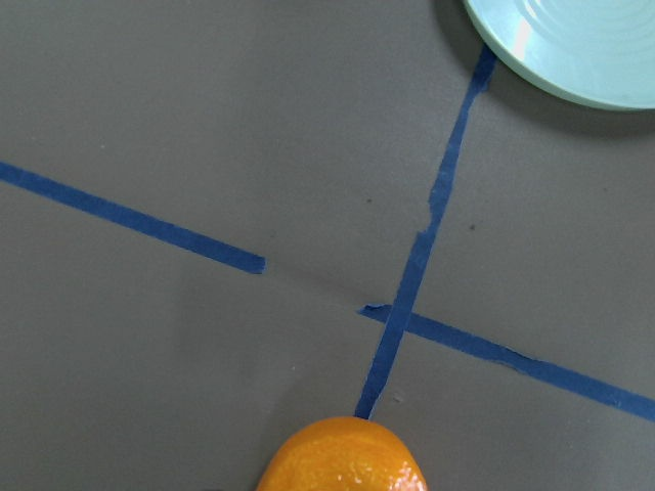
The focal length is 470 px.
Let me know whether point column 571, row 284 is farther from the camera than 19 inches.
No

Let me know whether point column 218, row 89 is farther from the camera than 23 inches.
No

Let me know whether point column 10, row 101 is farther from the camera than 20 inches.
No

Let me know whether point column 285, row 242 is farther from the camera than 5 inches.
Yes

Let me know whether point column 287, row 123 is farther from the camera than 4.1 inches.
Yes

